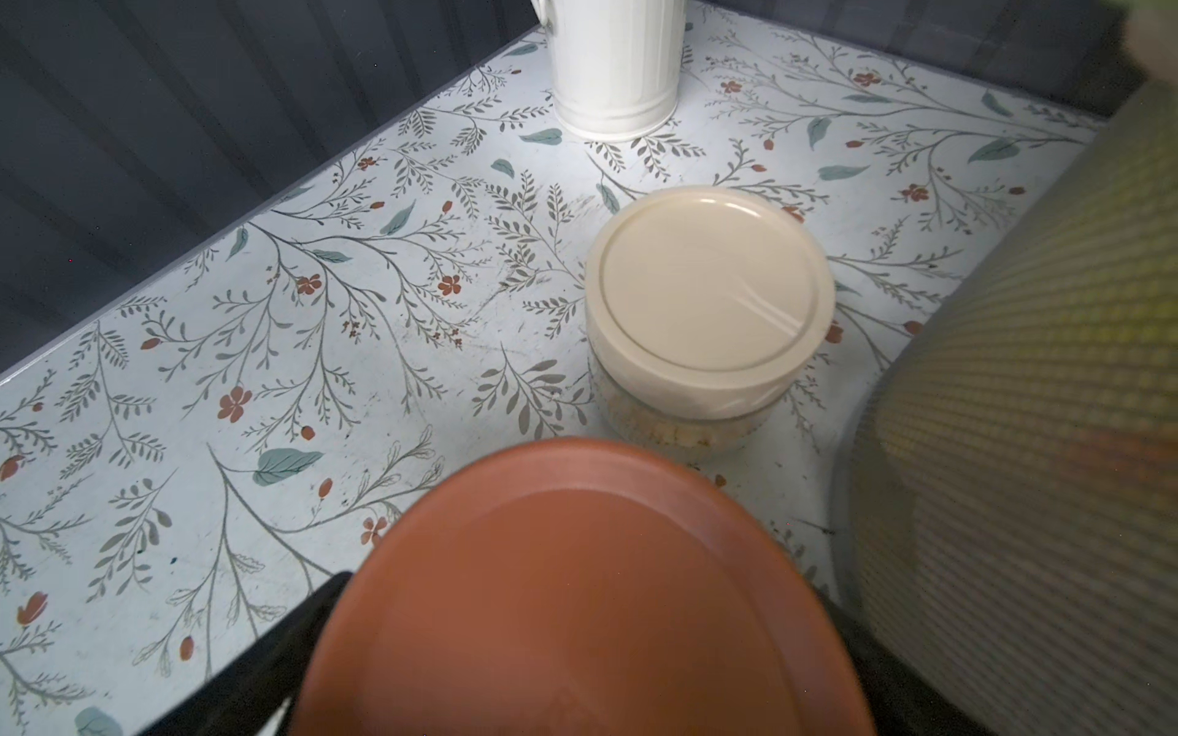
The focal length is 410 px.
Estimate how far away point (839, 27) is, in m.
0.346
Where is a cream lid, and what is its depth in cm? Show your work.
Pixel: (709, 284)
Opposite edges: (586, 303), (834, 303)
Apparent span = 834 - 586 = 248 px
Actual span ≈ 7.5 cm
Distance = focal length × actual span / apparent span = 410 × 7.5 / 248 = 12.4 cm
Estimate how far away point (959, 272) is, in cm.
21.0
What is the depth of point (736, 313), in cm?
12.5
